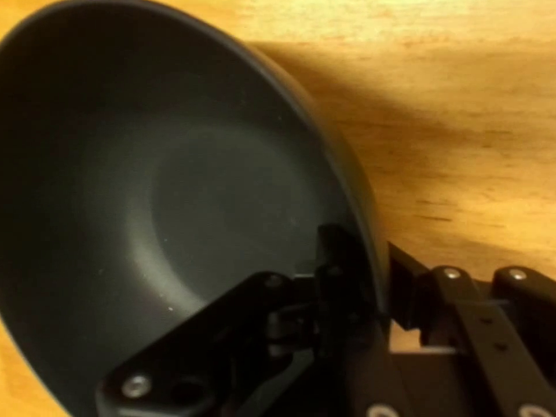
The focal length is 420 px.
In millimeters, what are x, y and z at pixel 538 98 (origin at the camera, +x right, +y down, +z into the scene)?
(87, -37, 144)

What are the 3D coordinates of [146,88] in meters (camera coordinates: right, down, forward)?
(-0.053, -0.048, 0.169)

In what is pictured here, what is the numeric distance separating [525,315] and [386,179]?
75 mm

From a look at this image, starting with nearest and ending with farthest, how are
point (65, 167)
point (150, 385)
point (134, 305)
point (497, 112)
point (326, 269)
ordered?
point (150, 385), point (326, 269), point (497, 112), point (65, 167), point (134, 305)

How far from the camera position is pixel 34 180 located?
191 mm

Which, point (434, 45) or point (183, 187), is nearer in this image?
point (434, 45)

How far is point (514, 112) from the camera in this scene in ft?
0.483

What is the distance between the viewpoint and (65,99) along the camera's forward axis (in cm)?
16.9

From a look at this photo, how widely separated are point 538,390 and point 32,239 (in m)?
0.205

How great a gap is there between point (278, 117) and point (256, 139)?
1.9 cm

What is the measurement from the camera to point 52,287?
0.206 meters

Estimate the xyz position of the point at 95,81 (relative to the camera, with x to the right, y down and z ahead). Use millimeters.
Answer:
(-71, -49, 164)

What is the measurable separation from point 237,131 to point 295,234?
0.170 ft

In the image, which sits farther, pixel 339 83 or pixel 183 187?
pixel 183 187

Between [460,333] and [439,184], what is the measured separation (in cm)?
8.2

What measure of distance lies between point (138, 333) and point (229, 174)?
0.324ft

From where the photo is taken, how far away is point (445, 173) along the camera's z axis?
161mm

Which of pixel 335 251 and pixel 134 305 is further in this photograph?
pixel 134 305

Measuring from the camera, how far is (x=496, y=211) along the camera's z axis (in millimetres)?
159

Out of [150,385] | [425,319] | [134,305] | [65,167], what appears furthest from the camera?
[134,305]

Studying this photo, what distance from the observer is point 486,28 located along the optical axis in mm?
142

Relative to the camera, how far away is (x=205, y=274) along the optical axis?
0.217m

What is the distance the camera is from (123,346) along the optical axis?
21.6cm
